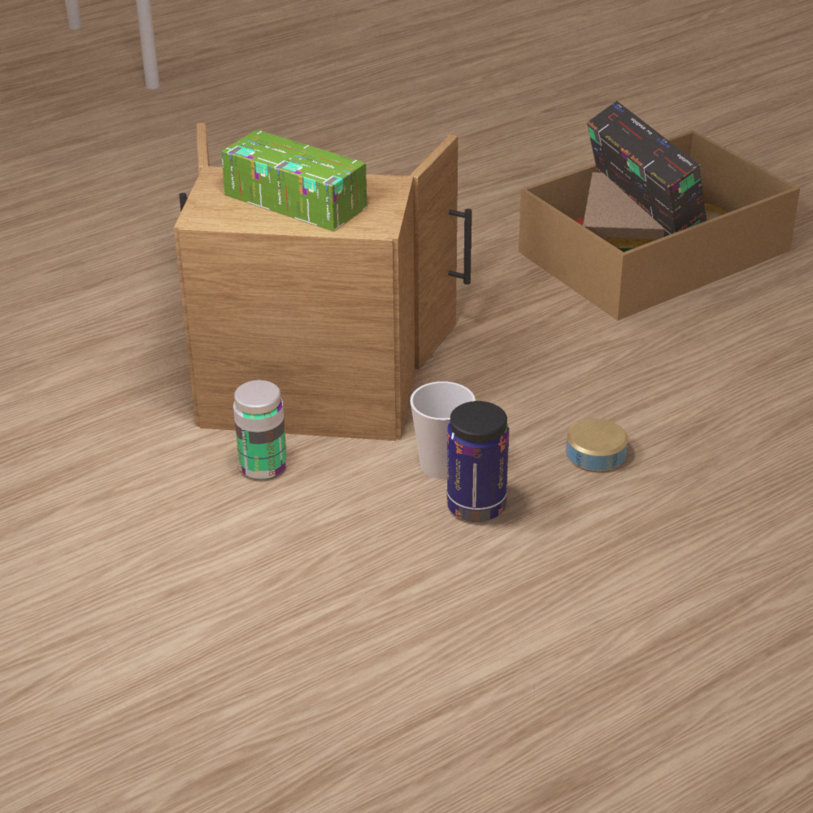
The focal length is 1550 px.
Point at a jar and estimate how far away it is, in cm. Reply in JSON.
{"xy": [477, 461], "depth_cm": 200.2}
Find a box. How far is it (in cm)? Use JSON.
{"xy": [294, 180], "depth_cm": 203.1}
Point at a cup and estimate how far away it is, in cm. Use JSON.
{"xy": [436, 423], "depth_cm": 207.3}
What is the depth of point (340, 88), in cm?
316.9
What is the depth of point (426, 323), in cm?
233.3
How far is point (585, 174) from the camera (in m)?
2.625
